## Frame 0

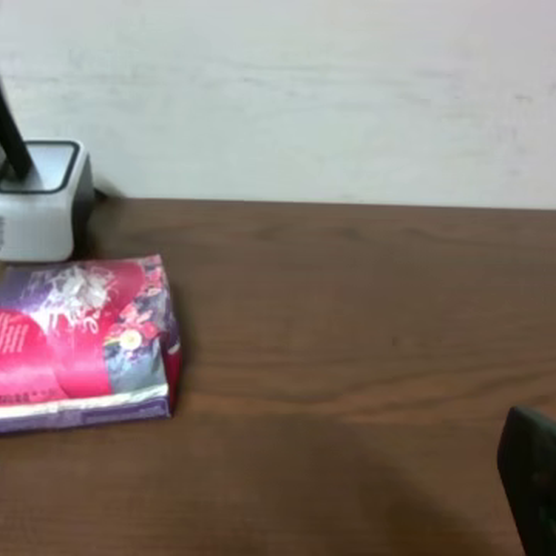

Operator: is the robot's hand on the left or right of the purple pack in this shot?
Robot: Right.
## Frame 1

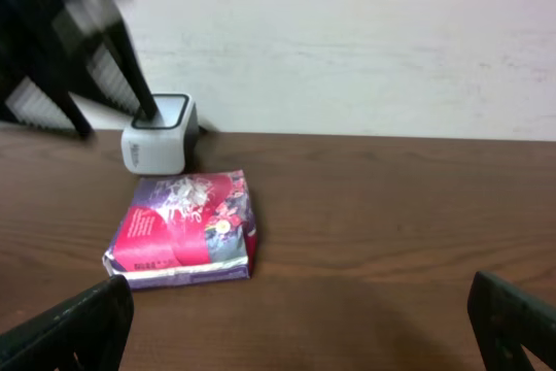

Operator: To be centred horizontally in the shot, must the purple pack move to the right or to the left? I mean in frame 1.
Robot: Right.
